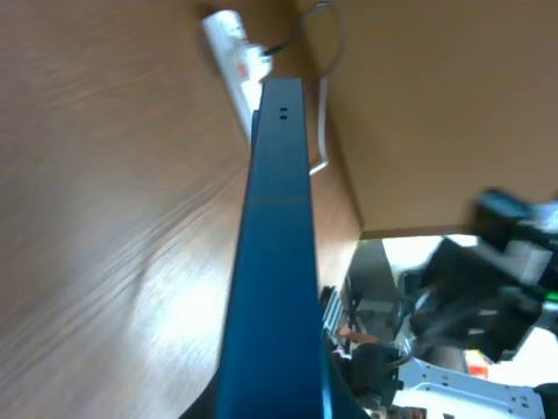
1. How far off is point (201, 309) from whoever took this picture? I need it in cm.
46.8 cm from the camera.
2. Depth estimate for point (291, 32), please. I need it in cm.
Its depth is about 83.4 cm.
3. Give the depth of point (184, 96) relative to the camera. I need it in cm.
Around 49.8 cm.
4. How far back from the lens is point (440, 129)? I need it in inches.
Looks like 35.1 in.
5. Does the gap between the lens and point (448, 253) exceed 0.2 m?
yes
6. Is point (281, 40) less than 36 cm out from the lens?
no
